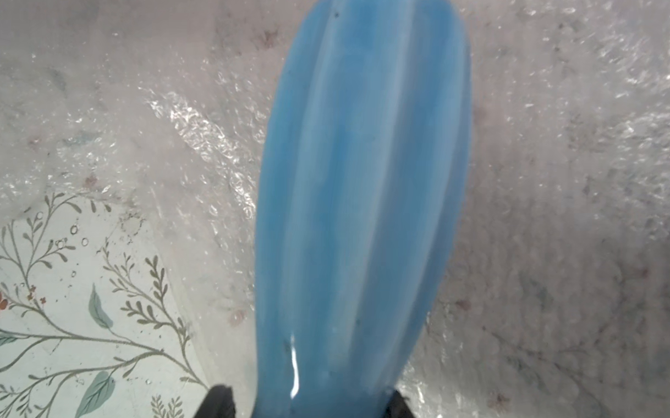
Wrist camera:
Question: Checking: how far is the spread bubble wrap at x=638, y=135 from my camera right now?
Answer: 8.3in

Question: Estimate the distance between the camera and the spot at x=647, y=229.
Answer: 8.0in

Question: Seen from the camera, which is farther off, the spot at x=38, y=95 or the spot at x=637, y=138?
Answer: the spot at x=38, y=95

Question: How distant is the spot at x=647, y=229 from the spread bubble wrap at x=638, y=135?
Answer: 1.9in

Question: If I'm looking through this camera, how far away is the spot at x=553, y=200?
Answer: 8.2in

